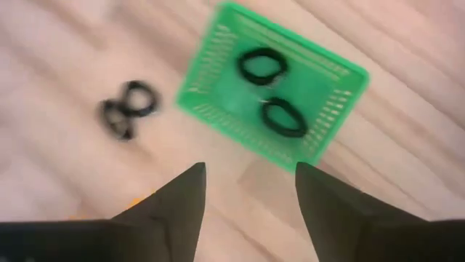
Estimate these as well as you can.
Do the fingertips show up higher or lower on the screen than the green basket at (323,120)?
Lower
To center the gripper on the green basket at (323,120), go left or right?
Right
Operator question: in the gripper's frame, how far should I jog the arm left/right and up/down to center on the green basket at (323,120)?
Right 9 cm, down 2 cm
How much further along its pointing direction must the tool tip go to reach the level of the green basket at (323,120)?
14 cm
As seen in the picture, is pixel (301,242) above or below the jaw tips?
Below
